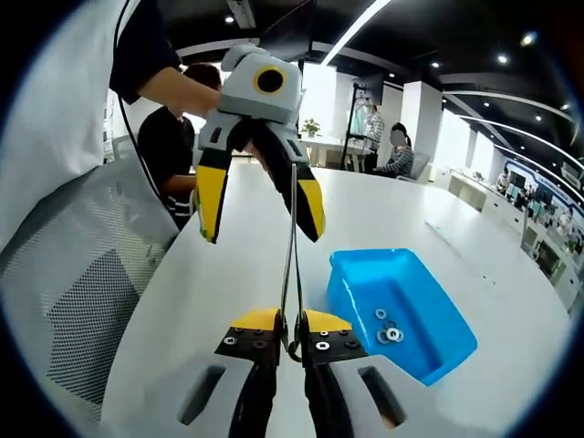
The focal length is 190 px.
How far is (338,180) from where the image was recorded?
66.4 cm

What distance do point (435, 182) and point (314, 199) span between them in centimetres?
341.3

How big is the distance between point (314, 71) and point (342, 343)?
15.530ft

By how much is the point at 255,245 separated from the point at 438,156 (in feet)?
16.433

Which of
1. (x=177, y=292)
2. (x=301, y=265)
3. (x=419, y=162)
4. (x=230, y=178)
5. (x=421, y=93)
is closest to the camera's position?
(x=177, y=292)

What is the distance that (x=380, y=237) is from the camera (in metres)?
0.346

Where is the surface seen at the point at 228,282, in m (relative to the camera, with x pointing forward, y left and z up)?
(0.221, 0.080, -0.074)

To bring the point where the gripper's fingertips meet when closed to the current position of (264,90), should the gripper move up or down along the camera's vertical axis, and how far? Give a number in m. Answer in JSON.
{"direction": "up", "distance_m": 0.181}

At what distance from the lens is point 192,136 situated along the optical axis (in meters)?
0.873

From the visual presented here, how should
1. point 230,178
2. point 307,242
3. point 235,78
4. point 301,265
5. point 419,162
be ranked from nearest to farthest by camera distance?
point 235,78 → point 301,265 → point 307,242 → point 230,178 → point 419,162

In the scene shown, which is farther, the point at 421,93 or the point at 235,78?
the point at 421,93

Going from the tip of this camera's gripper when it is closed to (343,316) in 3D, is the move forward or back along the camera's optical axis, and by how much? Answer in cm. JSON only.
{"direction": "forward", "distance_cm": 4.5}

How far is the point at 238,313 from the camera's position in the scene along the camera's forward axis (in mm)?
184

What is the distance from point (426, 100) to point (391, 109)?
0.974 metres

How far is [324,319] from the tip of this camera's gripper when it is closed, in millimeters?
34

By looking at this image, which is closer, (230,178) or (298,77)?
(298,77)

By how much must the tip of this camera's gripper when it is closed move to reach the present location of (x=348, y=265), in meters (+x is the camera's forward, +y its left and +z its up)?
(0.088, -0.059, 0.013)

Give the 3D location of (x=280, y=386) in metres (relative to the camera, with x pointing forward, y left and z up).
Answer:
(0.119, 0.011, -0.138)

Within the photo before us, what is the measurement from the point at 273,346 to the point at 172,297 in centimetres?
18.1

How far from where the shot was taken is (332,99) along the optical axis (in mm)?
3586

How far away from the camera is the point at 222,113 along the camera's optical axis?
5.99 inches

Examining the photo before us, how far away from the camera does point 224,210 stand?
389 mm

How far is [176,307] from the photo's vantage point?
172mm

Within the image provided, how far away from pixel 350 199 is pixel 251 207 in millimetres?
269

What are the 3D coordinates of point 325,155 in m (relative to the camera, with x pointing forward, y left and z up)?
(2.905, -0.502, 1.069)

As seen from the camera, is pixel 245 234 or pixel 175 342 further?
pixel 245 234

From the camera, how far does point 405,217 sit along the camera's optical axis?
0.445 m
